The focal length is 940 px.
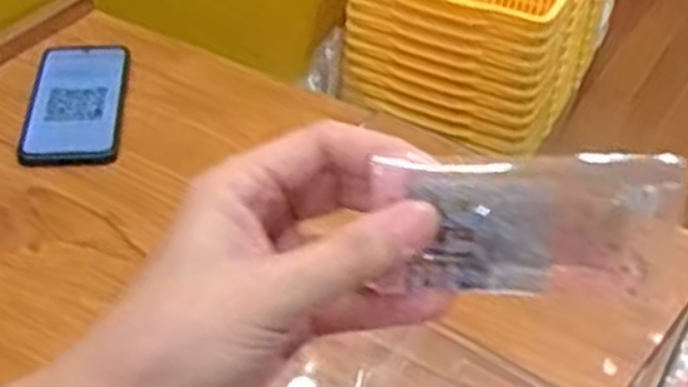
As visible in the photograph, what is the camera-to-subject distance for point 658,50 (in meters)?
2.40

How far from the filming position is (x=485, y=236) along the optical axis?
0.948 ft

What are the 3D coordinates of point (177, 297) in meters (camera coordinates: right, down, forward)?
(-0.049, 0.030, 0.273)

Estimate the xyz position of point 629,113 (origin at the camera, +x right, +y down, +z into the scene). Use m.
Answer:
(0.660, -0.184, 2.199)

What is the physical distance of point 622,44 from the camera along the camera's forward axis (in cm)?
243.6

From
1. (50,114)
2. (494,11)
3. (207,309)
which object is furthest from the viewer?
(494,11)

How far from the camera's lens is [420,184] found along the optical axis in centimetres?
28.9

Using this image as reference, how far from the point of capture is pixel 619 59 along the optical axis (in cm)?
237.9

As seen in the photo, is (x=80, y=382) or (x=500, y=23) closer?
(x=80, y=382)

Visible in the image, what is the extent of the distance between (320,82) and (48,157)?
2.197 feet

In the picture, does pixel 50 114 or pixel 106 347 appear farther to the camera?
pixel 50 114

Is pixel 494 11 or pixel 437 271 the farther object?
pixel 494 11

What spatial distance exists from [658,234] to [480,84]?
3.738 feet

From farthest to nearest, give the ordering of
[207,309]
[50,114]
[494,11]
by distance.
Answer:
[494,11], [50,114], [207,309]

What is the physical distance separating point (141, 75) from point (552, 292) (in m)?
0.44

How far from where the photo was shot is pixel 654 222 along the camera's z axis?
283mm

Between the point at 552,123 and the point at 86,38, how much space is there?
85.3cm

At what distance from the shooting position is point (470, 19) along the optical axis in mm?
1349

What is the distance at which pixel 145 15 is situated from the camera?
150.8 cm

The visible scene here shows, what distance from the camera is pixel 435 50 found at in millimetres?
1400

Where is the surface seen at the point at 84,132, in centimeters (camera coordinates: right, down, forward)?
(-22.2, -5.2, 79.9)

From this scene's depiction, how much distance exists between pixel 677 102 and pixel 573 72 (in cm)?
84.2

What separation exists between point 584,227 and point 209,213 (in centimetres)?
11.3
